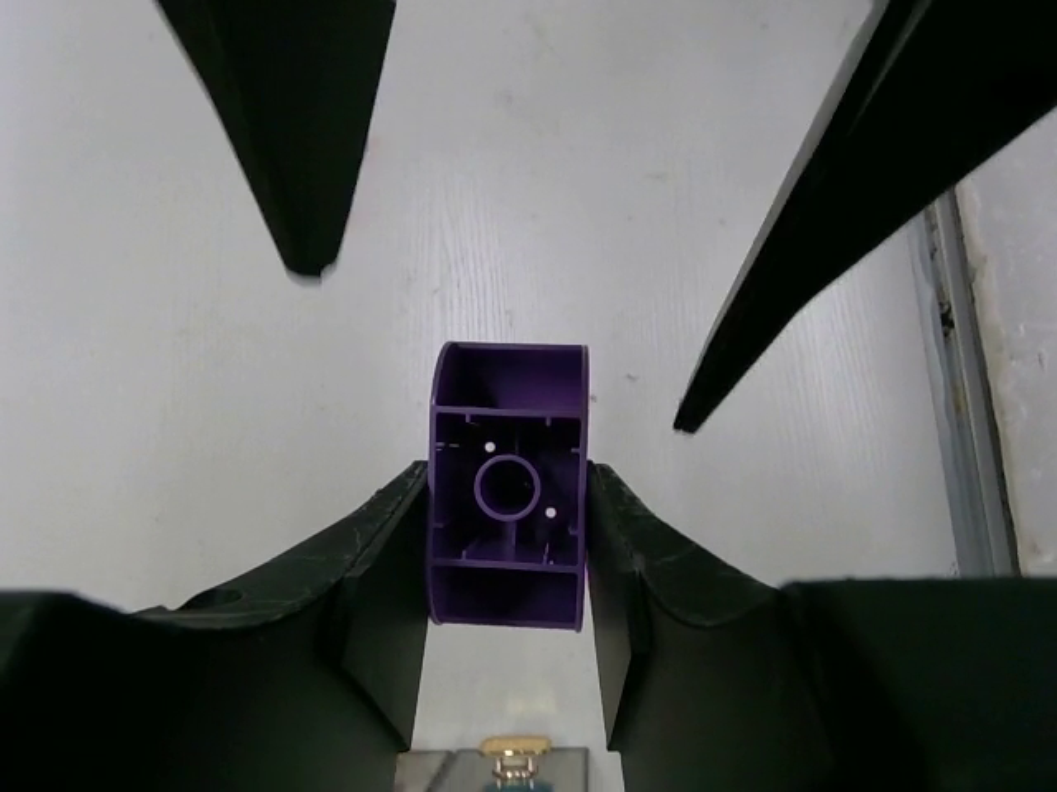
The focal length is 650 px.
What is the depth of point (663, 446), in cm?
40.4
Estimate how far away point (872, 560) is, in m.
0.38
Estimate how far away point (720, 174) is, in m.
0.43
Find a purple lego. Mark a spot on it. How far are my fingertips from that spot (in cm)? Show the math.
Where the fingertips would meet: at (507, 475), depth ≈ 14.9 cm
Purple lego: at (507, 411), depth ≈ 13.2 cm
Ahead = object depth - fingertip depth = 13.2 - 14.9 = -1.7 cm
Right of the fingertips ≈ 0.1 cm
Down from the fingertips ≈ -1.5 cm
Straight-line distance = √(ahead² + right² + down²) = √((-1.7)² + 0.1² + (-1.5)²) = 2.3 cm
